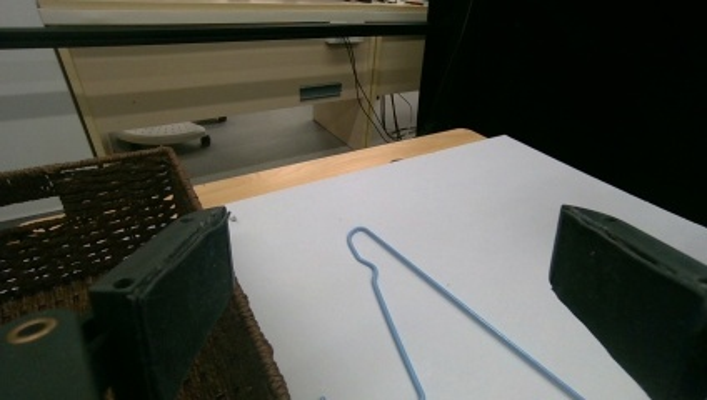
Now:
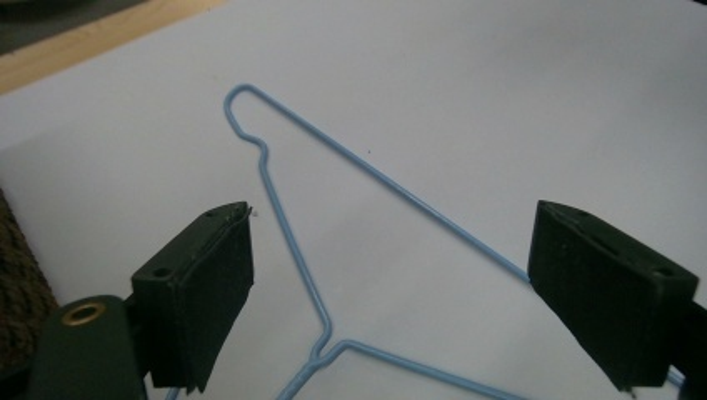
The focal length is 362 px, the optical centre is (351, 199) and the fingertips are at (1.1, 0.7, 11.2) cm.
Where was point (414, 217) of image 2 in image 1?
[483, 334]
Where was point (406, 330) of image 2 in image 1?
out of view
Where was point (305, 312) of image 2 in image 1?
[405, 386]
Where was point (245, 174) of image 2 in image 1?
[361, 285]
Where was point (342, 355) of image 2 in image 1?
out of view
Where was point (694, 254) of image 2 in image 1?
out of view
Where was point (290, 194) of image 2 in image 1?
[393, 303]
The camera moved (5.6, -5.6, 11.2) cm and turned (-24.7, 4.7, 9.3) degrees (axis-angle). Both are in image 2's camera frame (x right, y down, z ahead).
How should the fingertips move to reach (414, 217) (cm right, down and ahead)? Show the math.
Same point in image 1: (483, 334)
Lens distortion: small
Without the rotation = (483, 334) rotated by (24.7, -4.7, -9.3) degrees = (451, 153)
Parallax in y = 153 - 217 = -64 px
Pixels from centre = 153 - 199 = -46 px
Depth = (focal length × move down - pixels from centre × move ahead) / parallax = (362 × (-5.6) - (-46) × 11.2) / (-64) = (-2027.2 - (-515.2)) / (-64) = -1512 / (-64) = 23.6 cm
Right of the camera = (x - centre x) × depth / focal length = (414 - 351) × 23.6 / 362 = 4.1 cm
Down from the camera = (y - centre y) × depth / focal length = (217 - 199) × 23.6 / 362 = 1.2 cm
Offset = (right, down, depth) - fingertips = (4.1, 1.2, 23.6) - (1.1, 0.7, 11.2) = (3.0, 0.5, 12.4) cm
If I closed now, would that point be between the fingertips? no
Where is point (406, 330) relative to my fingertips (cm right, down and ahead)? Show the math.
Same point in image 1: out of view, so can't triangulate
Depth ≈ 20.0 cm
Right of the camera = (x - centre x) × depth / focal length = (406 - 351) × 20.0 / 362 = 3.0 cm
Down from the camera = (y - centre y) × depth / focal length = (330 - 199) × 20.0 / 362 = 7.2 cm
Offset = (right, down, depth) - fingertips = (3.0, 7.2, 20.0) - (1.1, 0.7, 11.2) = (1.9, 6.5, 8.8) cm
If I closed now, would that point be between the fingertips? no
